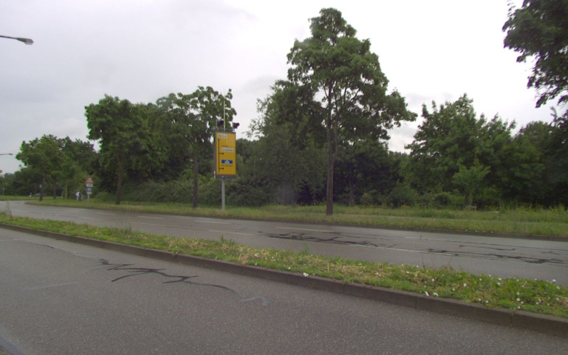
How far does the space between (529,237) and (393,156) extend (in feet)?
105

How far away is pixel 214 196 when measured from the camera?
37.2 meters

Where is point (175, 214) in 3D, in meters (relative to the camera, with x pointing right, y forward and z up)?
(-7.74, 29.20, -2.59)

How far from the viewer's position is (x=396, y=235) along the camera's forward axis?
48.5ft

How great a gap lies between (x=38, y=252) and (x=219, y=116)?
23781mm

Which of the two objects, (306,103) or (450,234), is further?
(306,103)

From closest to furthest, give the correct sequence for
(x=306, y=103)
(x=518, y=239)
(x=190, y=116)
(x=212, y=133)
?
(x=518, y=239) < (x=306, y=103) < (x=190, y=116) < (x=212, y=133)

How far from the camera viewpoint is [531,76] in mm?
14515

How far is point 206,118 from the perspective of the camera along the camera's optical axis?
3099 centimetres

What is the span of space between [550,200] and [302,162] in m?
22.9

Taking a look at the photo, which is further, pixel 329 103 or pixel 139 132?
pixel 139 132

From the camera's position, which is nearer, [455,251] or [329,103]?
[455,251]

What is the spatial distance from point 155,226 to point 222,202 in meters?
18.9

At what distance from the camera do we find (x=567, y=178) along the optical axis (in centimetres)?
3539

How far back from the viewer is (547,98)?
15.7 metres

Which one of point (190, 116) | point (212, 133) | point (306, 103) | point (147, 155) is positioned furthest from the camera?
point (147, 155)

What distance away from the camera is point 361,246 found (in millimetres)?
10982

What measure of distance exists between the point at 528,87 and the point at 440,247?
7.49 m

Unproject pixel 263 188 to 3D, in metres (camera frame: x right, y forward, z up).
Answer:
(-1.75, 35.14, -0.89)

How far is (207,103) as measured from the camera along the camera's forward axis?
29.3 m

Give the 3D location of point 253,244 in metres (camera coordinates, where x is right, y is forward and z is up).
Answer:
(-0.82, 11.06, -1.75)

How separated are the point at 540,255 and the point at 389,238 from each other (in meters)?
4.65

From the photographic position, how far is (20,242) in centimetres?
1151
